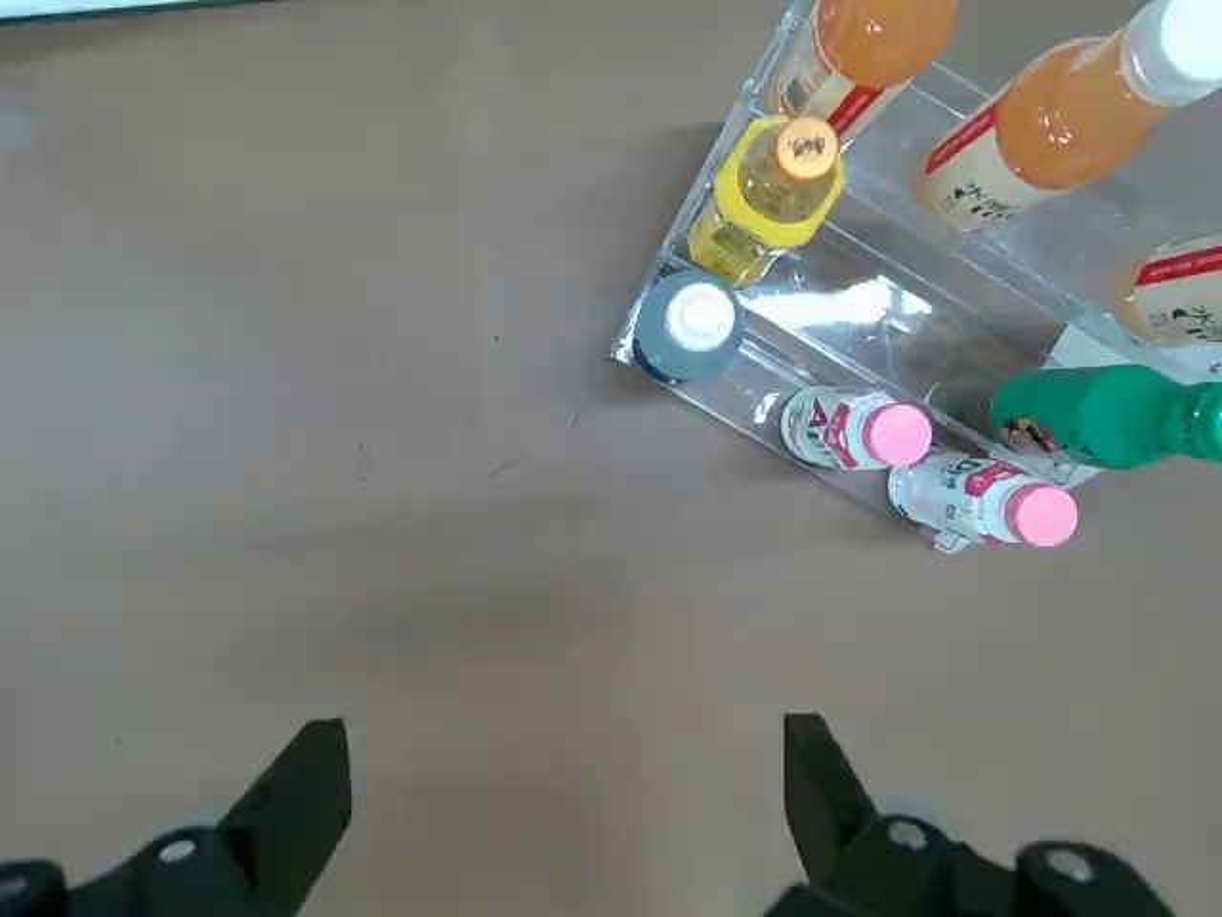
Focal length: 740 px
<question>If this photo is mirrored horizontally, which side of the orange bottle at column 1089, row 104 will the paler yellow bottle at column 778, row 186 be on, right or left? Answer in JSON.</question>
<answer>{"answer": "right"}</answer>
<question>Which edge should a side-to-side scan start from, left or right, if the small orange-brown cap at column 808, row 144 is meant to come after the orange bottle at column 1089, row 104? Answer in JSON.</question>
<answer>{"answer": "right"}</answer>
